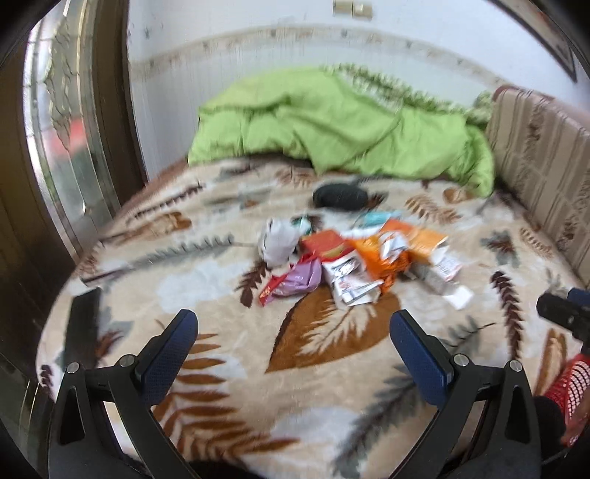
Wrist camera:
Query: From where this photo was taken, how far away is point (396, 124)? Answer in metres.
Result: approx. 0.599 m
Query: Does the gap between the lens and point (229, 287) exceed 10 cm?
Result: yes
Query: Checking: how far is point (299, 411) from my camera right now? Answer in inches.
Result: approx. 6.4 in
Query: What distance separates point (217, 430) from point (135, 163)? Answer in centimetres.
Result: approx. 112.4 cm
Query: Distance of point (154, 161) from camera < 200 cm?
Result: yes
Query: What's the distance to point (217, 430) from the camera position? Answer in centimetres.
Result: approx. 14.5 cm
